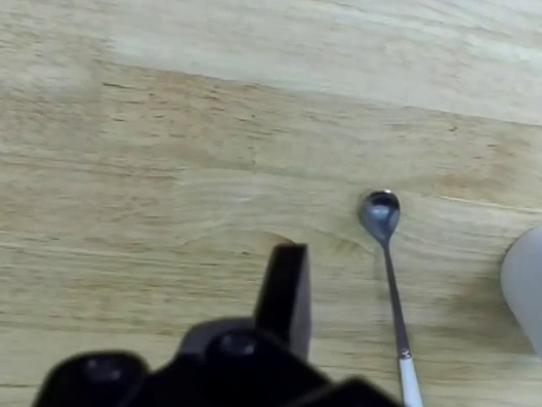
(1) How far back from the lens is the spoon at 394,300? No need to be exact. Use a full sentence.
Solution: Measured from the camera, the spoon at 394,300 is 467 millimeters away.
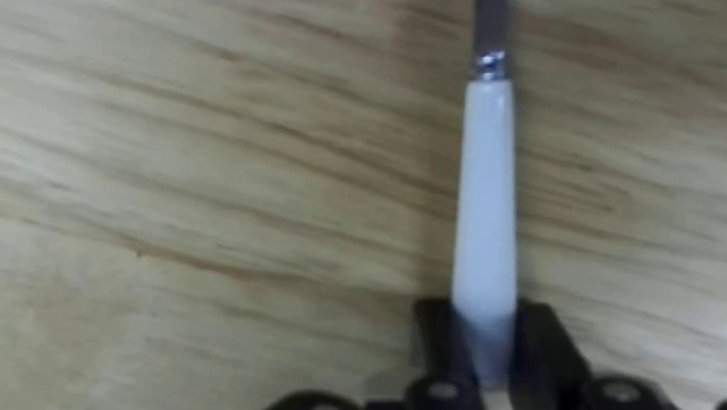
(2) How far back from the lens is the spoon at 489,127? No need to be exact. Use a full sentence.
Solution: Measured from the camera, the spoon at 489,127 is 156 millimeters away.
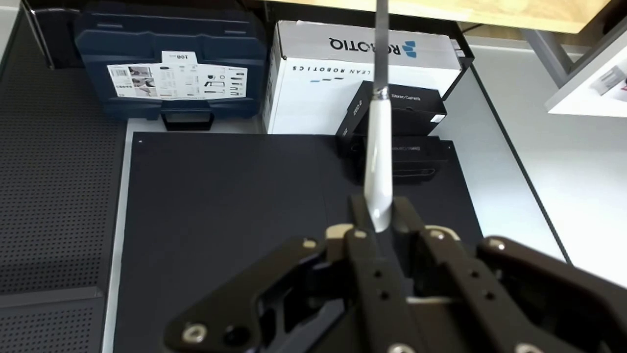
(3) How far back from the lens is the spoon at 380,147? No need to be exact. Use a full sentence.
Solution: Measured from the camera, the spoon at 380,147 is 161 millimeters away.
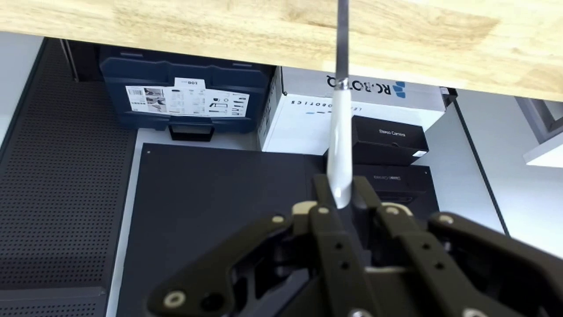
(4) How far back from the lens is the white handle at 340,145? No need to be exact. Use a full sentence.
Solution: Measured from the camera, the white handle at 340,145 is 158 millimeters away.
